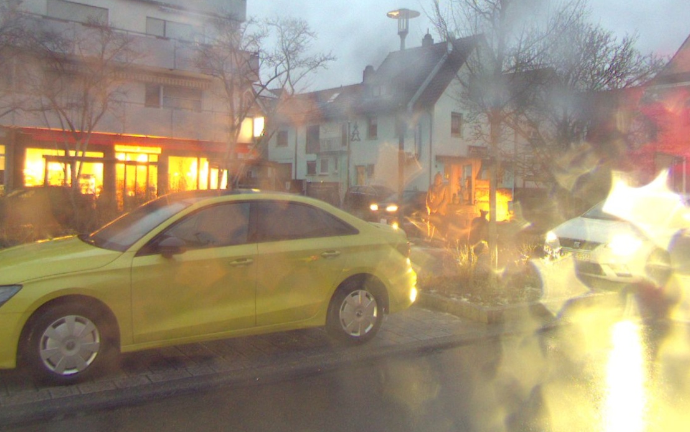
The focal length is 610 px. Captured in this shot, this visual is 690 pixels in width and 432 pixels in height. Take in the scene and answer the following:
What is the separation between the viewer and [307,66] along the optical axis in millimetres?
10849

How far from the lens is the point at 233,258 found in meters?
5.23

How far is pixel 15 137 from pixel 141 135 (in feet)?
15.5

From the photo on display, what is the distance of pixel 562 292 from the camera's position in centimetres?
823

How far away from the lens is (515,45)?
7987 mm

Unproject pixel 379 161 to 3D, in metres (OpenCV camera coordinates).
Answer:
(2.20, -3.48, 40.08)

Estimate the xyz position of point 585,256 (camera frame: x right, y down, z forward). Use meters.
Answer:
(3.63, 0.58, 9.61)

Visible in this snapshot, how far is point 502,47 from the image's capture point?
832 centimetres

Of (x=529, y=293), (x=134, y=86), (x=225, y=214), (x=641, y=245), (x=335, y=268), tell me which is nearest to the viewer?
(x=225, y=214)

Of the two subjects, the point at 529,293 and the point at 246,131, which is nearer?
the point at 529,293

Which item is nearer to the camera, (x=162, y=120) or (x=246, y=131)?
(x=162, y=120)

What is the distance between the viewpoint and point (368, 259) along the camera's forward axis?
604 centimetres

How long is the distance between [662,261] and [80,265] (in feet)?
27.9

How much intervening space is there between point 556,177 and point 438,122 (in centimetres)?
1545

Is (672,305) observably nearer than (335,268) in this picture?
No

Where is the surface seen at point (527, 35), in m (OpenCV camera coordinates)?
(2.38, -2.27, 8.06)

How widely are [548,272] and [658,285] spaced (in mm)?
2113

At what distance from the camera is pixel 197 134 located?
1032 inches

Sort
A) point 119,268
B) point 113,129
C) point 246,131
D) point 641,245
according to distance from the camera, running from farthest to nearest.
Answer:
point 246,131 > point 113,129 > point 641,245 > point 119,268

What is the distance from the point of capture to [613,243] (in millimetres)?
9451

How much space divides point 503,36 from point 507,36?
0.08m

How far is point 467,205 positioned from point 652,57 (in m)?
7.02

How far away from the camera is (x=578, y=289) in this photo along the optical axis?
8763 millimetres
